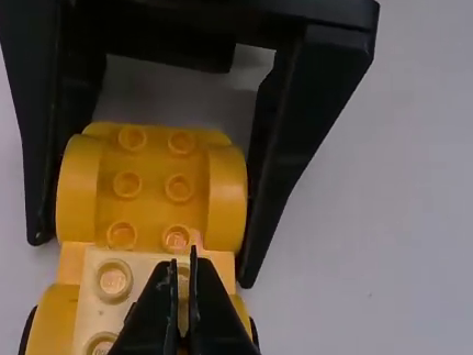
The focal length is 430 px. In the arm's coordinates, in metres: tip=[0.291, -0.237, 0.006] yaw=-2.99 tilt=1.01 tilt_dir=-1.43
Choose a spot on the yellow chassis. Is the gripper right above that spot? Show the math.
Yellow chassis: pixel (153, 209)
Going straight down, the gripper lands at: (175, 317)
Gap right in the picture ~ -0.006 m
Gap up in the picture ~ 0.025 m
Picture right, in the arm's axes = (cos(yaw), sin(yaw)) = (cos(-2.99), sin(-2.99)) = (-0.989, -0.151)
Picture up, in the arm's axes = (-sin(yaw), cos(yaw)) = (0.151, -0.989)
Move = gap right * picture right + gap up * picture up = -0.006 * (-0.989, -0.151) + 0.025 * (0.151, -0.989) = (0.010, -0.024) m
Target = tip + move = (0.291, -0.237) + (0.010, -0.024) = (0.301, -0.261) m
Length of the move = sqrt(0.010**2 + (-0.024)**2) = 0.026 m
Lined up (within 0.02 m)? 0.026 >= 0.02, so no
